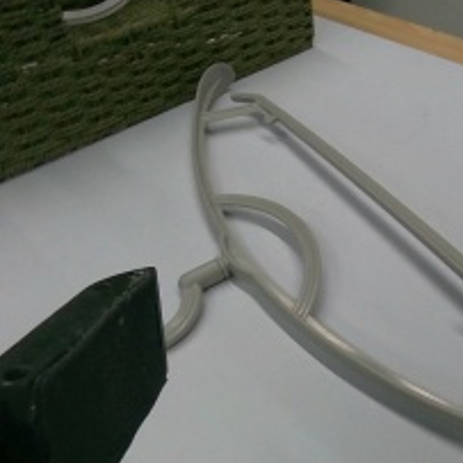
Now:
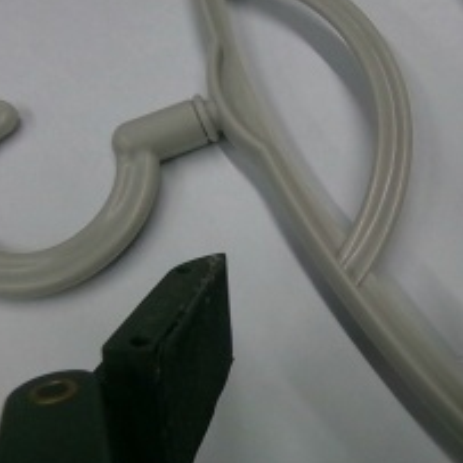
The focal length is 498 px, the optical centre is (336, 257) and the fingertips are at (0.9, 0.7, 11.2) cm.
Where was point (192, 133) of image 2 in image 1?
[217, 273]
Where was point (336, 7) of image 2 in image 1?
[278, 211]
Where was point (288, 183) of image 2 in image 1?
[265, 286]
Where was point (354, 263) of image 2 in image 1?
[301, 313]
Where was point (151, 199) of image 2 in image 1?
[199, 308]
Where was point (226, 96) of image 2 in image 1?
[231, 254]
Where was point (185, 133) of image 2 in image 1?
[214, 273]
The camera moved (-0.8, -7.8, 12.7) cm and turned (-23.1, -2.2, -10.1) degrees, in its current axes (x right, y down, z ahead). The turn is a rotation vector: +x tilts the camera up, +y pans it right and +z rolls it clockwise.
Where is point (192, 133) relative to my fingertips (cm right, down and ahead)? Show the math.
In image 1: (217, 273)
Lens distortion: small
Corrected for the turn = (217, 273) rotated by (23.1, 2.2, 10.1) degrees = (246, 43)
Parallax in y = 43 - 133 = -90 px
Pixels from centre = 43 - 257 = -214 px
Depth = (focal length × move down - pixels from centre × move ahead) / parallax = (498 × (-7.8) - (-214) × 12.7) / (-90) = (-3884.4 - (-2717.8)) / (-90) = -1166.6 / (-90) = 13.0 cm
Right of the camera = (x - centre x) × depth / focal length = (192 - 336) × 13.0 / 498 = -3.8 cm
Down from the camera = (y - centre y) × depth / focal length = (133 - 257) × 13.0 / 498 = -3.2 cm
From the fingertips = (right, down, depth) - fingertips = (-3.8, -3.2, 13.0) - (0.9, 0.7, 11.2) = (-4.7, -3.9, 1.8) cm
If I closed now, would that point be between the fingertips? no
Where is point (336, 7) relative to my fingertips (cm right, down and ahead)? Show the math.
In image 1: (278, 211)
Lens distortion: small, but the point shifts too little to triangulate reliably
Depth by eye ≈ 15.2 cm
Right of the camera = (x - centre x) × depth / focal length = (336 - 336) × 15.2 / 498 = 0.0 cm
Down from the camera = (y - centre y) × depth / focal length = (7 - 257) × 15.2 / 498 = -7.6 cm
From the fingertips = (right, down, depth) - fingertips = (0.0, -7.6, 15.2) - (0.9, 0.7, 11.2) = (-0.9, -8.3, 4.0) cm
If I closed now, would that point be between the fingertips? no
